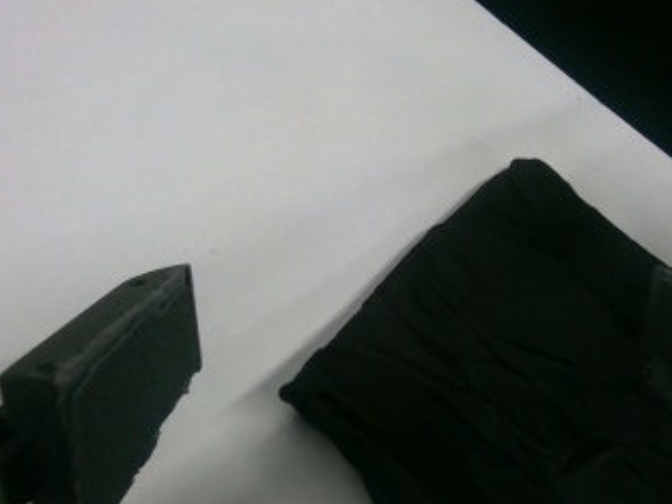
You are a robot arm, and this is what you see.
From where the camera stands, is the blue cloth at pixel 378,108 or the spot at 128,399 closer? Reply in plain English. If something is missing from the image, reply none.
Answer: none
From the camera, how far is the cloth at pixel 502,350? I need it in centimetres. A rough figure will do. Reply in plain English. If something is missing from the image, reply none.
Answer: 18 cm or so.
